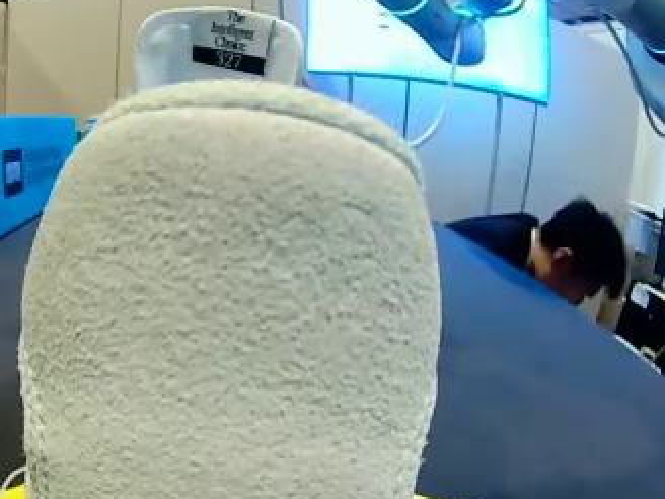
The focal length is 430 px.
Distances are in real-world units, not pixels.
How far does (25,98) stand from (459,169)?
2.585 metres

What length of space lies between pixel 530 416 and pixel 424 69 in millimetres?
1671

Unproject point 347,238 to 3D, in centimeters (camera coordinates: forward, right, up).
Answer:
(5.3, 0.2, 0.1)

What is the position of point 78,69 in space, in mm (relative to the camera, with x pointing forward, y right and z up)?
(2080, -1401, 1149)

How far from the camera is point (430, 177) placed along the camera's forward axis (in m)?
2.226

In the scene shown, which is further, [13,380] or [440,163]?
[440,163]

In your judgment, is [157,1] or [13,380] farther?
[157,1]

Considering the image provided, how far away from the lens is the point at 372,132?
0.060 metres

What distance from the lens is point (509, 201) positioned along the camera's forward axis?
7.725ft

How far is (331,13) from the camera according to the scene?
175.2cm

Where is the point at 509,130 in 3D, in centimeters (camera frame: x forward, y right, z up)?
(227.2, 105.2, 69.6)

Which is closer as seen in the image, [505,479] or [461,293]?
[505,479]

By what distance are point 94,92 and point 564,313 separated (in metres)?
2.535

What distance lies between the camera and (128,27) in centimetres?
203.5

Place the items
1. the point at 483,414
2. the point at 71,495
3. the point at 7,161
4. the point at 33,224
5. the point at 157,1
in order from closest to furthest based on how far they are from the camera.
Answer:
the point at 71,495 → the point at 483,414 → the point at 7,161 → the point at 33,224 → the point at 157,1

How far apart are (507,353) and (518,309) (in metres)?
0.117

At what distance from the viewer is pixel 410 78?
1685mm

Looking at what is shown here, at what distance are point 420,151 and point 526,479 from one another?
216.3 cm

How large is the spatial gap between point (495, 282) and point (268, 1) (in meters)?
2.106

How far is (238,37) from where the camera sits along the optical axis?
6.20 inches

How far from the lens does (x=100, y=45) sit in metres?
2.052

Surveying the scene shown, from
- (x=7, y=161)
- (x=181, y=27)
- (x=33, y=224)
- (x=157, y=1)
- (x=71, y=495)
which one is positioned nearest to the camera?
(x=71, y=495)

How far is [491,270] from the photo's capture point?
0.516 m
